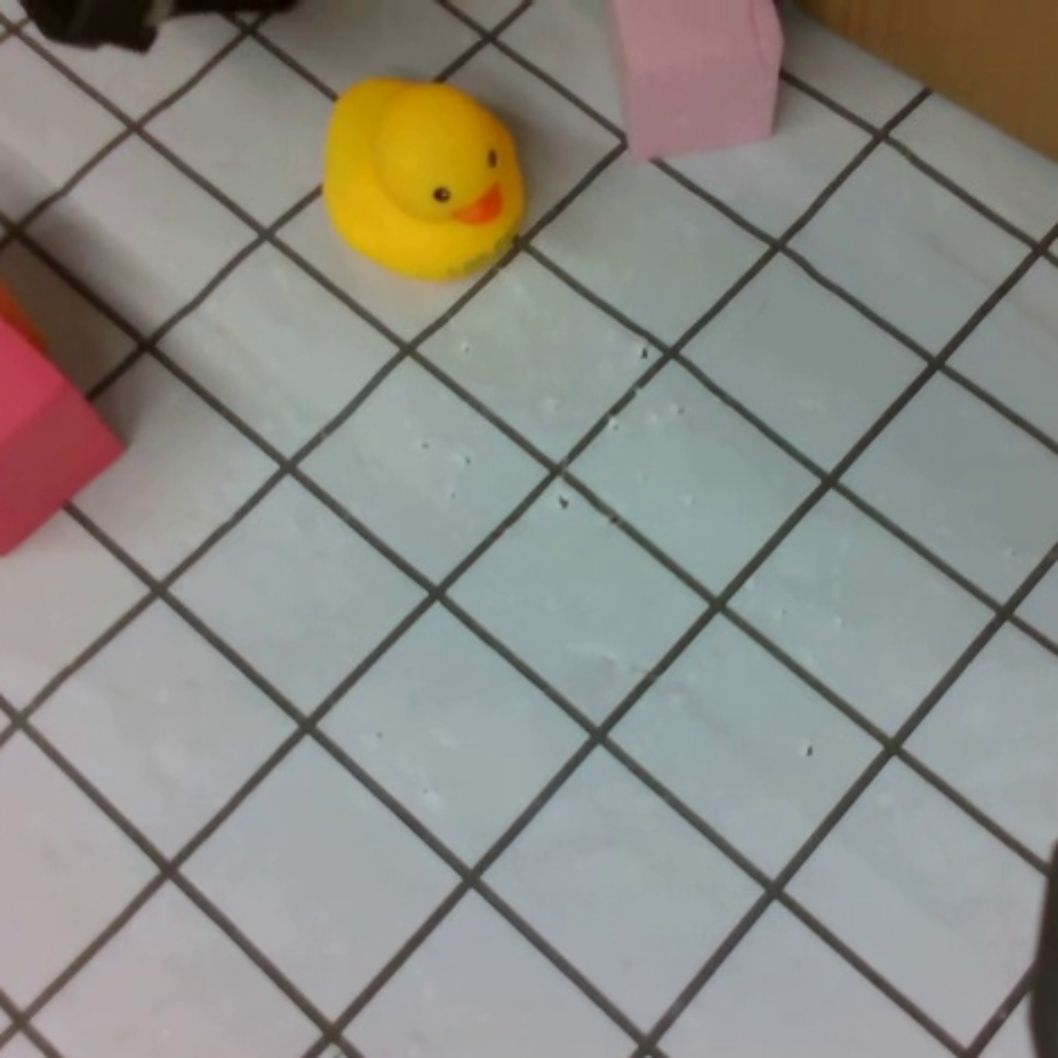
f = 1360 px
Consider two statements: the pink block @ (700,62) is to the right of the yellow rubber duck, and the pink block @ (700,62) is to the left of the yellow rubber duck. Which statement holds, the first claim or the second claim?

the first claim

From the viewpoint of someone looking back toward the camera, is the pink block @ (700,62) right of the yellow rubber duck?

no

